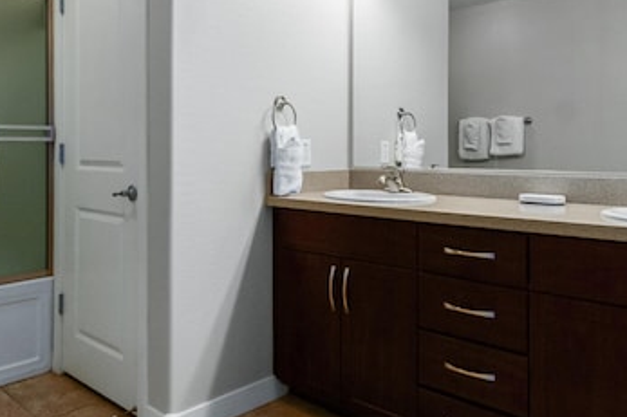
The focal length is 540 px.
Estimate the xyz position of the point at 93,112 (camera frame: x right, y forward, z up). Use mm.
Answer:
(-985, 2342, 430)

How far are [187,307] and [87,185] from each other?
2.64 ft

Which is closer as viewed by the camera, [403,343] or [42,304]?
[403,343]

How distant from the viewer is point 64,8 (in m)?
2.45

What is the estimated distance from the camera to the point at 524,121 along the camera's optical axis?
7.06ft

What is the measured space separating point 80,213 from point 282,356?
112cm

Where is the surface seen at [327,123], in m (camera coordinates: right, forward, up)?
(0.07, 2.54, 0.41)

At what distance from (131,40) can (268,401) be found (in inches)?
62.6

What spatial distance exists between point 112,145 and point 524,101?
1.70 meters

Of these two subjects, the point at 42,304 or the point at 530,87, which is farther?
the point at 42,304

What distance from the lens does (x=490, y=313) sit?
168cm

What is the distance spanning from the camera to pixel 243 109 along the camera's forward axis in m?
2.14

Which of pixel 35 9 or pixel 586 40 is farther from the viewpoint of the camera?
pixel 35 9

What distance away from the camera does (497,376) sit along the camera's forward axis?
1.69 m

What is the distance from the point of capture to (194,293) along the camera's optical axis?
6.76 ft

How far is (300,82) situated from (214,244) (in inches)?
32.5

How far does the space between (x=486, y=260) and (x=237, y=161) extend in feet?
3.33

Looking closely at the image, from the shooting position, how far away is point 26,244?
2.60 meters

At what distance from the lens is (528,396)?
1630 mm

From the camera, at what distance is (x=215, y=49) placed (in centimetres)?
201

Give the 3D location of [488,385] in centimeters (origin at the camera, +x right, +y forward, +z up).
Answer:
(52, 171, -52)
